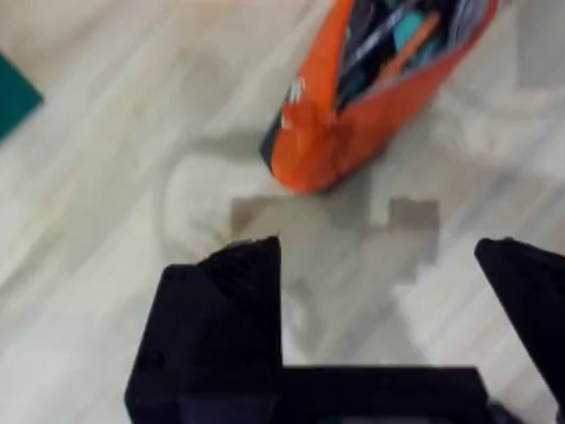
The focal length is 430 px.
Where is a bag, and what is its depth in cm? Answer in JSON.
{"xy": [392, 45], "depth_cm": 35.7}
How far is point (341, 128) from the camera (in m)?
0.306
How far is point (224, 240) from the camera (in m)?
0.399
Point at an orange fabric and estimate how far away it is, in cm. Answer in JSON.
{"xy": [326, 143], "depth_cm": 30.8}
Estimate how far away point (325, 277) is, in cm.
40.1
